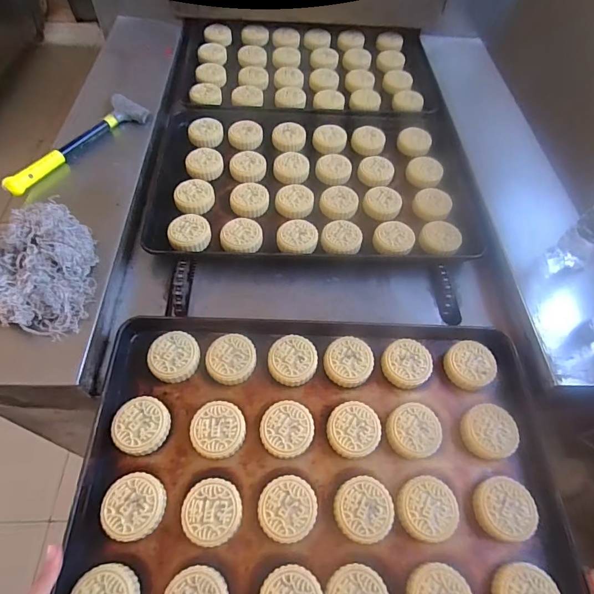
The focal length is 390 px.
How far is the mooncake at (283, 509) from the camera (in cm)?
48.0
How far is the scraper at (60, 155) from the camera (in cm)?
74.1
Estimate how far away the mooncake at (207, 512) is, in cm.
47.7
